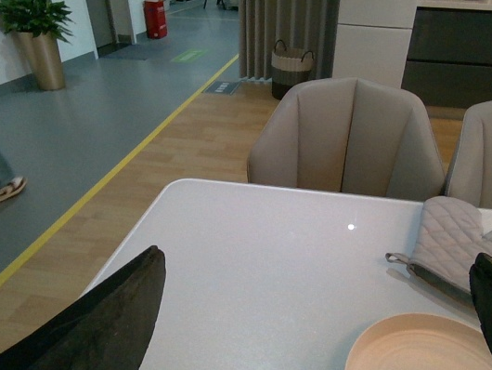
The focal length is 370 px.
The plate at [410, 357] lies to the gripper's right.
Aligning the fingers with the plate at [410, 357], as seen in the wrist camera, takes a vertical move of 340 mm down.
The camera is separated from the plate at [410, 357] by 451 mm.
